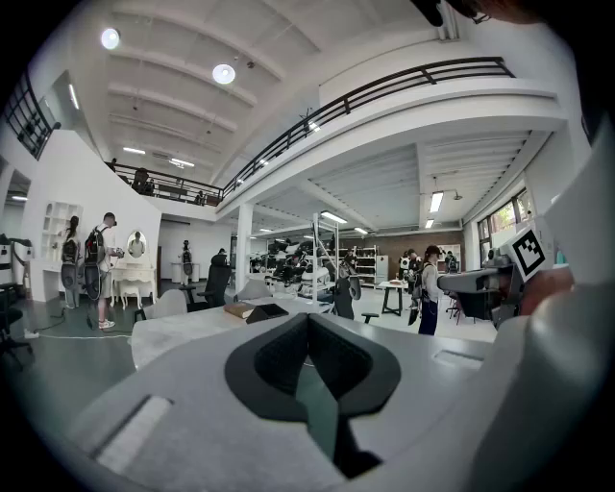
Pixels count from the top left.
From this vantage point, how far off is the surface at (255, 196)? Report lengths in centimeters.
Roughly 287.1 cm from the viewpoint.
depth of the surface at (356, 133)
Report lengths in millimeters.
The depth is 1432 mm.
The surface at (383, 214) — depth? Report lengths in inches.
Maybe 177.7 in.
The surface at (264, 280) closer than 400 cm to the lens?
Yes
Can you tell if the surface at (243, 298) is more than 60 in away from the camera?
Yes
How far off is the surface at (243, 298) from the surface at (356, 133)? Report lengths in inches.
It's about 101.5 in.
